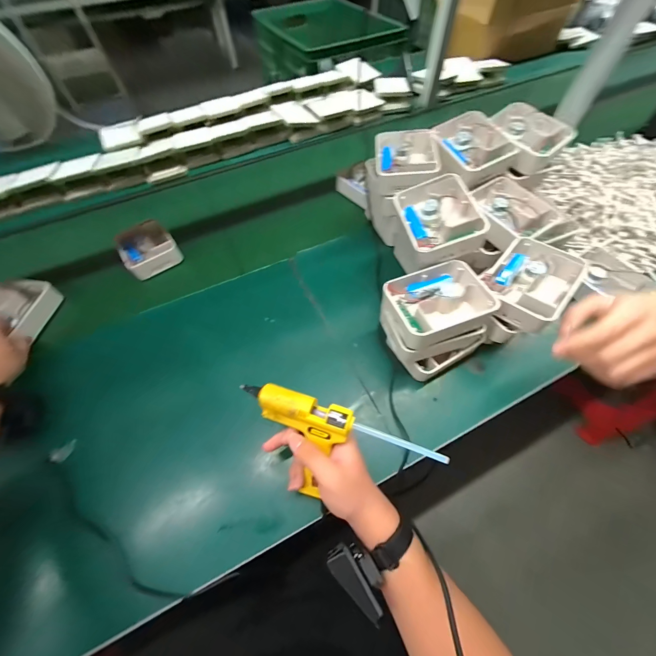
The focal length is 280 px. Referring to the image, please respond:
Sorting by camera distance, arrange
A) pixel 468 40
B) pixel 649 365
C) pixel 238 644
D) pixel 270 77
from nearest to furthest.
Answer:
pixel 649 365
pixel 238 644
pixel 468 40
pixel 270 77

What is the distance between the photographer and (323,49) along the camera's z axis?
1115 millimetres

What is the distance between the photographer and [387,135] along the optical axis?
0.51 m

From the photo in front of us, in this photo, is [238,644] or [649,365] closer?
[649,365]

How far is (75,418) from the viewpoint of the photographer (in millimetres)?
449

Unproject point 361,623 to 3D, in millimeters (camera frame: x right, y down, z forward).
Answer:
(54, 483, 459)

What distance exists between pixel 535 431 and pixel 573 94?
1.04 metres

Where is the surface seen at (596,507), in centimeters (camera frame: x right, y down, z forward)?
(89.2, 59.7, 93.4)

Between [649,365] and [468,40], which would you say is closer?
[649,365]

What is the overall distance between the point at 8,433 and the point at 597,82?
116.8cm

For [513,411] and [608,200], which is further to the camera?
[513,411]

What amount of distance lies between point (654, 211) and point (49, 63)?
3052 mm

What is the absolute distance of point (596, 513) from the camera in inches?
36.49

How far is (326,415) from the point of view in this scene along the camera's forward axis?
1.040 feet

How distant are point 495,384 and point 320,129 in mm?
851

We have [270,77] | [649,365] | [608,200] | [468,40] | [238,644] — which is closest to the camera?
[649,365]

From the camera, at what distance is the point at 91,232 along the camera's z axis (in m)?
0.83

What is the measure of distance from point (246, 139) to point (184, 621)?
1.05 metres

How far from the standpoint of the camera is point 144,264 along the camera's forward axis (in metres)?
0.57

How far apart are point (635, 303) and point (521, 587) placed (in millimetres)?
1074

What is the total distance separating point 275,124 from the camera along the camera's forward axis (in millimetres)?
809

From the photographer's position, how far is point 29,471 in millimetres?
383

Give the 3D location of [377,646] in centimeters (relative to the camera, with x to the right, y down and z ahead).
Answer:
(7.8, 50.1, 44.1)
